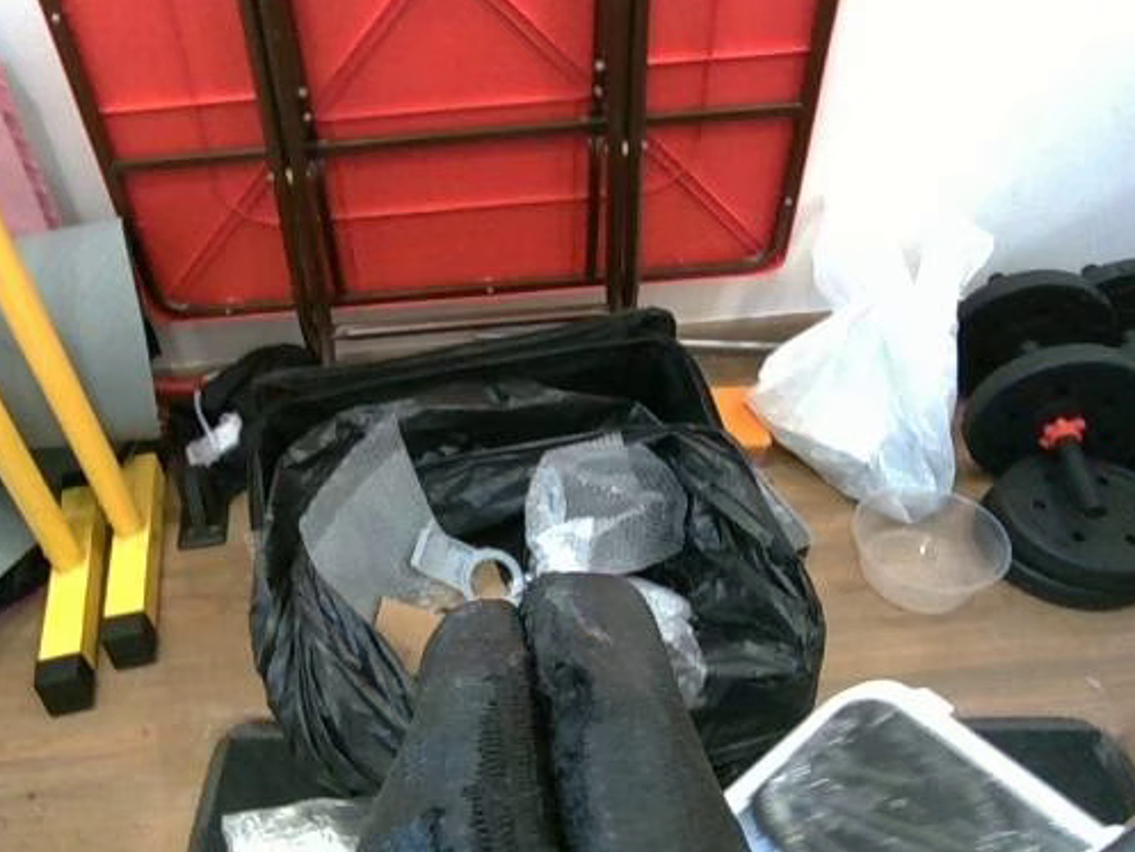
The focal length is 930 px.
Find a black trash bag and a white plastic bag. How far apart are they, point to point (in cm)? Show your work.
Black trash bag: at (339, 690), depth ≈ 77.5 cm
White plastic bag: at (857, 394), depth ≈ 116.1 cm
Offset across the image ≈ 65.6 cm
Depth offset = 116.1 − 77.5 = 38.6 cm
Straight-line distance = √(offset across the image² + depth offset²) = √(65.6² + 38.6²) = 76.1 cm
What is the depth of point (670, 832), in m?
0.067
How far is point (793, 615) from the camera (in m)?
0.817
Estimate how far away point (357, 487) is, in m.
0.866
